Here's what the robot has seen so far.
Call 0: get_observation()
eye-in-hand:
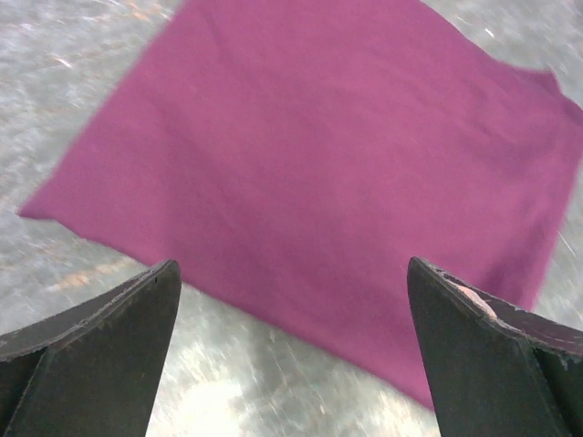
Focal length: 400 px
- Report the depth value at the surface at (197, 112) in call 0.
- about 29.9 cm
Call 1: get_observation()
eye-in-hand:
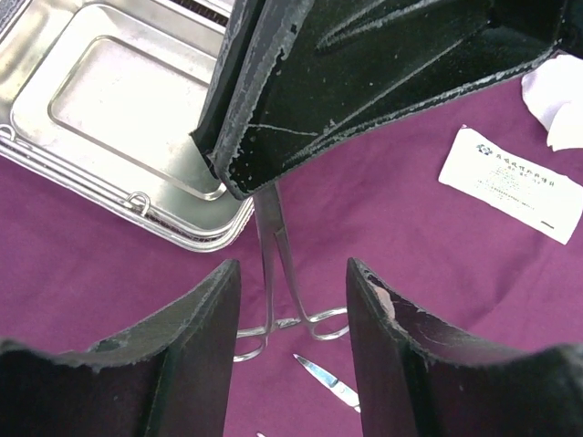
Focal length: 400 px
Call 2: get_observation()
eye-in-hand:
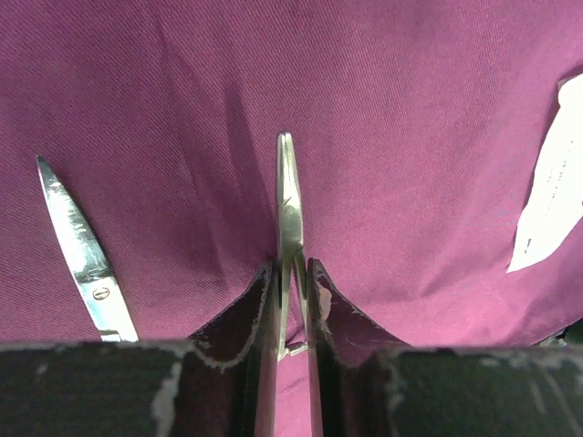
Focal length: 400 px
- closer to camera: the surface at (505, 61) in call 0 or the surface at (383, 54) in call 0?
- the surface at (383, 54) in call 0
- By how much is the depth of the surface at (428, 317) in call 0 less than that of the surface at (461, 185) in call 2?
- 5.2 cm
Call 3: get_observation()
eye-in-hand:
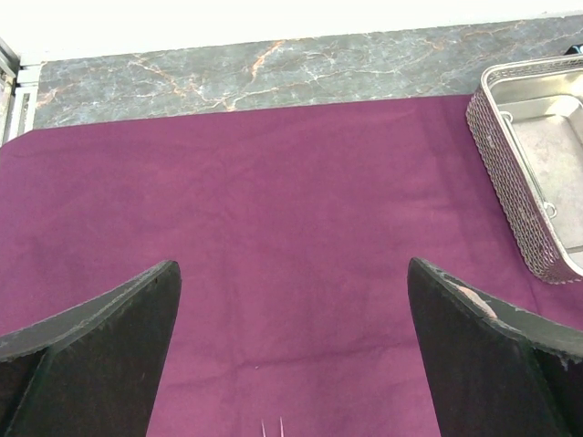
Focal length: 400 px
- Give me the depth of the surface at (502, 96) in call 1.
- about 36.7 cm
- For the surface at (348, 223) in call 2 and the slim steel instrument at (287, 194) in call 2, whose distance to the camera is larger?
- the surface at (348, 223) in call 2
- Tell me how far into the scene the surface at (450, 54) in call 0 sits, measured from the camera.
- about 33.4 cm
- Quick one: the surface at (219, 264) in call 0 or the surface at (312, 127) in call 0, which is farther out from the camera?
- the surface at (312, 127) in call 0
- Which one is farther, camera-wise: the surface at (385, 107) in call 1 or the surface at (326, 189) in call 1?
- the surface at (326, 189) in call 1
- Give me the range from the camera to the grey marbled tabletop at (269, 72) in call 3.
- about 52.0 cm
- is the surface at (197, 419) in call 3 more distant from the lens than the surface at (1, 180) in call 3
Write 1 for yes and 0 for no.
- 0
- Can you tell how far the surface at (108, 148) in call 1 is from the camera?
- about 34.2 cm
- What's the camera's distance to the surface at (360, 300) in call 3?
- about 40.6 cm
